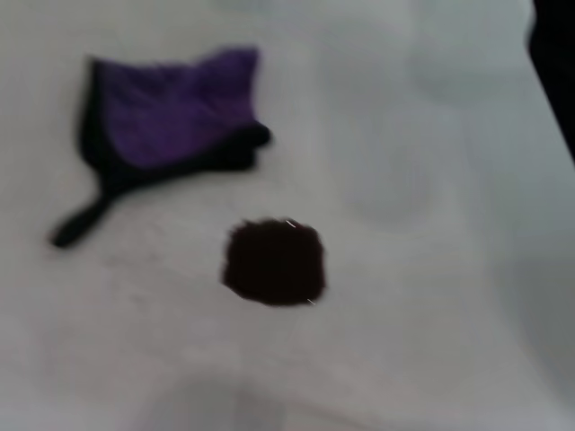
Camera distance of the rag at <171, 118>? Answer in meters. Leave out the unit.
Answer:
0.379
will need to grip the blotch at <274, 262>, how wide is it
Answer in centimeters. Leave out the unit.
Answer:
6.2
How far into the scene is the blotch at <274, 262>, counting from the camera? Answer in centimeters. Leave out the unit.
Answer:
34.1
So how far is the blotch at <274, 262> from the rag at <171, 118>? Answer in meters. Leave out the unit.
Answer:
0.126
